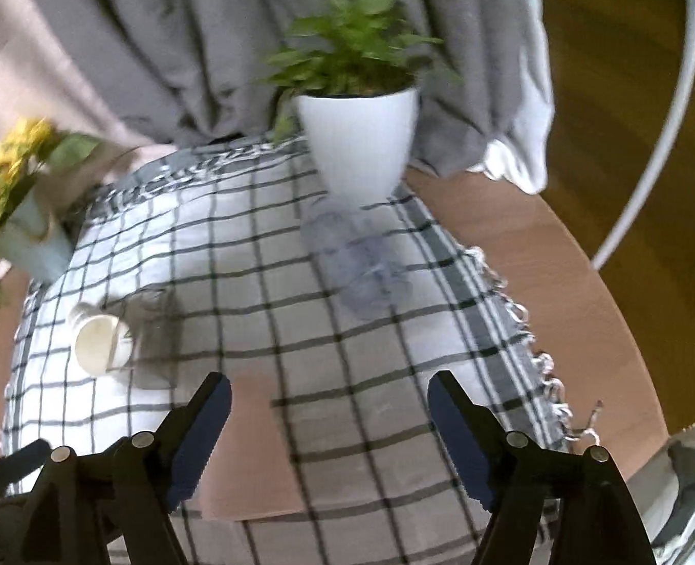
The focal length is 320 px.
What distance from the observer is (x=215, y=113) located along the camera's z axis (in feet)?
1.403

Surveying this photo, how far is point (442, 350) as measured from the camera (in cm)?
27.4

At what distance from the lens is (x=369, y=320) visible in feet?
0.978

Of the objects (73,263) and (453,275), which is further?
(73,263)

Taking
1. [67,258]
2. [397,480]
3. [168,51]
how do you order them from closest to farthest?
[397,480], [168,51], [67,258]

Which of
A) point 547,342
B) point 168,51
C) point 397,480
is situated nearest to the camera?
point 397,480

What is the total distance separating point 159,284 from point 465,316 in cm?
35.7

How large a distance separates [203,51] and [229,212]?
26.1 cm

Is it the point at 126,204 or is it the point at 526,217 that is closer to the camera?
the point at 526,217

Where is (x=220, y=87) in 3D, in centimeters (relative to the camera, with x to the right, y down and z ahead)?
(-18.1, -28.8, 36.6)

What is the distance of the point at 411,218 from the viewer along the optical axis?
37.3cm

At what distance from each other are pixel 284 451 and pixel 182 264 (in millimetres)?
263

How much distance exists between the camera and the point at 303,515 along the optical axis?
0.196 meters

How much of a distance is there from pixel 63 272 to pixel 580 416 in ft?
2.454

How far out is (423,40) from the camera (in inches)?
10.95

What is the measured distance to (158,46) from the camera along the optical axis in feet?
0.941

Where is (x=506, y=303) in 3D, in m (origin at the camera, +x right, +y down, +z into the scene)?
(0.164, 0.021, 0.293)

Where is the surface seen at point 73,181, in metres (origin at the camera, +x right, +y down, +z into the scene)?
(-0.500, -0.193, 0.389)

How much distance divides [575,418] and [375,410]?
201 mm

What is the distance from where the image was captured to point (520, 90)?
30.6 cm

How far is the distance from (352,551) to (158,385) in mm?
242

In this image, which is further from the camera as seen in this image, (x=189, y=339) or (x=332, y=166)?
(x=332, y=166)

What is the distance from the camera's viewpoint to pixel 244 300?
1.056 ft
